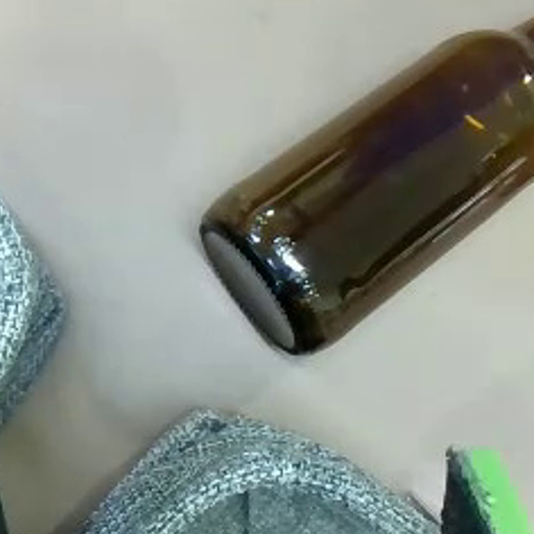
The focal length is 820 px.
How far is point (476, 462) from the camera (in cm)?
12.7
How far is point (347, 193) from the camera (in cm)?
22.1
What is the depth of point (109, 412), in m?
0.25
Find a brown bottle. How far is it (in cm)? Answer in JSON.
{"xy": [365, 202], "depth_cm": 22.1}
